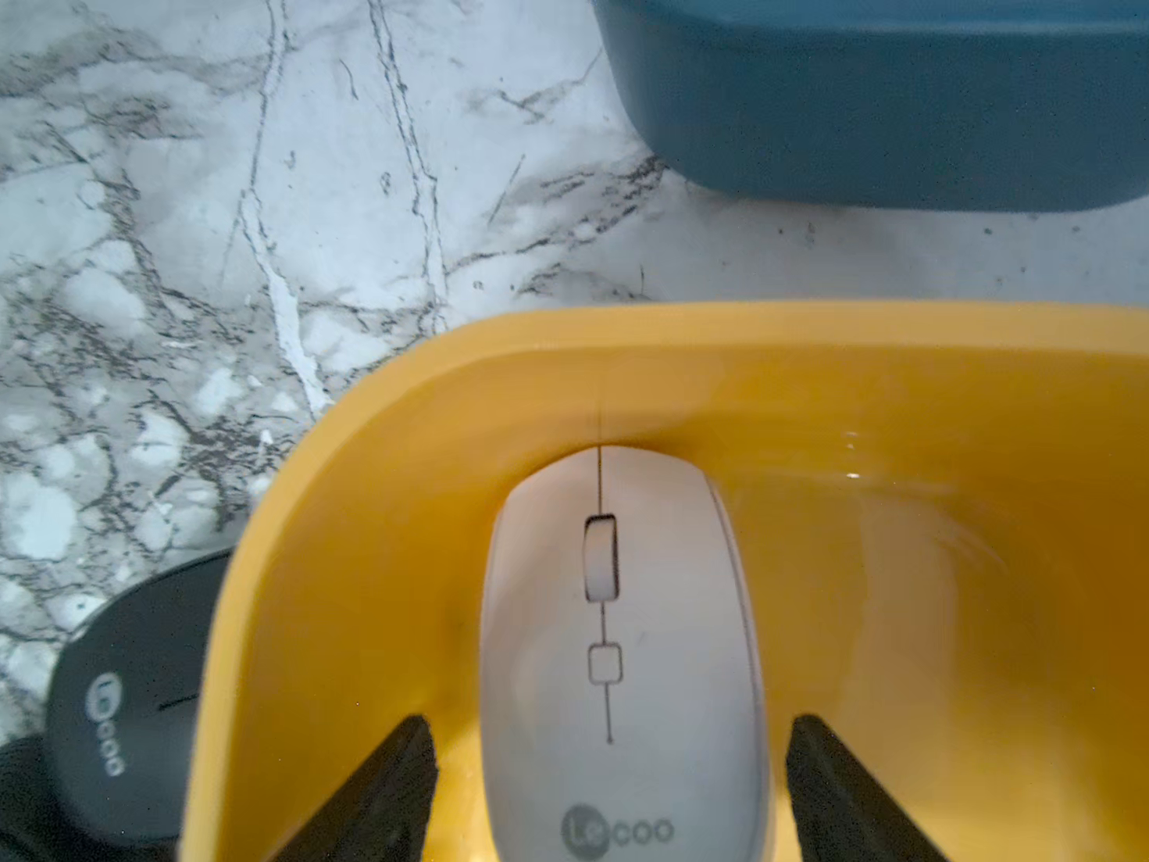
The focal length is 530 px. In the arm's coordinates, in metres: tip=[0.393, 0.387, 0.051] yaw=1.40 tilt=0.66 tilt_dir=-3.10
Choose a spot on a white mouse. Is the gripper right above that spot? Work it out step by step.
White mouse: pixel (621, 695)
Going straight down, the gripper lands at: (619, 757)
Error right in the image ≈ 0.000 m
Error up in the image ≈ 0.010 m
Image right, in the arm's axes = (cos(yaw), sin(yaw)) = (cos(1.40), sin(1.40)) = (0.170, 0.985)
Image up, in the arm's axes = (-sin(yaw), cos(yaw)) = (-0.985, 0.170)
Move = error right × image right + error up × image up = 0.000 × (0.170, 0.985) + 0.010 × (-0.985, 0.170) = (-0.010, 0.002) m
Goal = tip + move = (0.393, 0.387) + (-0.010, 0.002) = (0.383, 0.389) m
Distance to move = √((-0.010)² + 0.002²) = 0.010 m
Lined up (within 0.02 m)? 0.010 < 0.02, so yes
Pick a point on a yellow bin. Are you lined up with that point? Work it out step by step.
Yellow bin: pixel (1111, 789)
Going straight down, the gripper lands at: (619, 757)
Error right in the image ≈ 0.096 m
Error up in the image ≈ -0.009 m
Image right, in the arm's axes = (cos(yaw), sin(yaw)) = (cos(1.40), sin(1.40)) = (0.170, 0.985)
Image up, in the arm's axes = (-sin(yaw), cos(yaw)) = (-0.985, 0.170)
Move = error right × image right + error up × image up = 0.096 × (0.170, 0.985) + (-0.009) × (-0.985, 0.170) = (0.025, 0.093) m
Goal = tip + move = (0.393, 0.387) + (0.025, 0.093) = (0.418, 0.480) m
Distance to move = √(0.025² + 0.093²) = 0.096 m
Lined up (within 0.02 m)? 0.096 ≥ 0.02, so no
